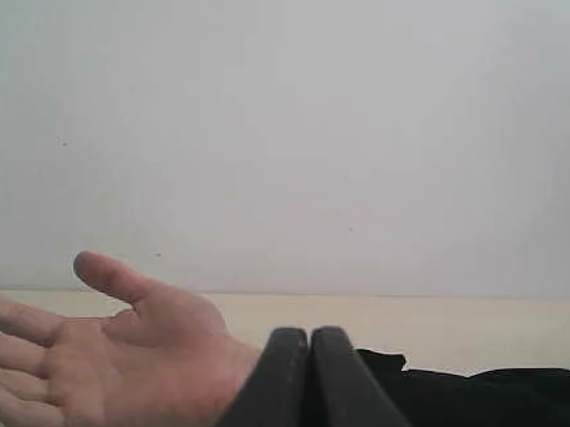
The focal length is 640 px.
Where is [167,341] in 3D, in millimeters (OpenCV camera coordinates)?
(-57, 62, 319)

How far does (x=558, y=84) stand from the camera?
653 mm

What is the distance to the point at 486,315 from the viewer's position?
70.0cm

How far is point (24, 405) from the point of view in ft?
0.972

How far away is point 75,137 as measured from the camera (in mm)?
672

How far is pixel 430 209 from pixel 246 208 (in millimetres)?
202

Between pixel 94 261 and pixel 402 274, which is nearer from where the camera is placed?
pixel 94 261

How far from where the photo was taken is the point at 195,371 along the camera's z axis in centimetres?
30.7

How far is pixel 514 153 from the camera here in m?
0.680

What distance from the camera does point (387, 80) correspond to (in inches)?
25.64

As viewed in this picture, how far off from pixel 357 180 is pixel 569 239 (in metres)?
0.250

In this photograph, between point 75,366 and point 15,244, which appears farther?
point 15,244

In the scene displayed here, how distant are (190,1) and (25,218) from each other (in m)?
0.292

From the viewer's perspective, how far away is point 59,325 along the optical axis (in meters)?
0.332

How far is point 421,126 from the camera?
2.194 ft

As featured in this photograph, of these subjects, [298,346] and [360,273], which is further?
[360,273]

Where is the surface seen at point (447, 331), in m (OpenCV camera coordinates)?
(0.168, 0.121, 0.664)

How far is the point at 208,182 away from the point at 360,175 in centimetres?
16.3

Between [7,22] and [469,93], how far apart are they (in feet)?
1.520

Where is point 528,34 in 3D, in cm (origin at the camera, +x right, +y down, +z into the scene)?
(24.3, -17.9, 63.5)

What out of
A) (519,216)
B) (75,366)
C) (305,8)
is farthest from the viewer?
(519,216)

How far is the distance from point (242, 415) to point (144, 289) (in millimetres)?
255

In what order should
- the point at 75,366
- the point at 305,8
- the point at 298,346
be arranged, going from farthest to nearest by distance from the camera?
1. the point at 305,8
2. the point at 75,366
3. the point at 298,346
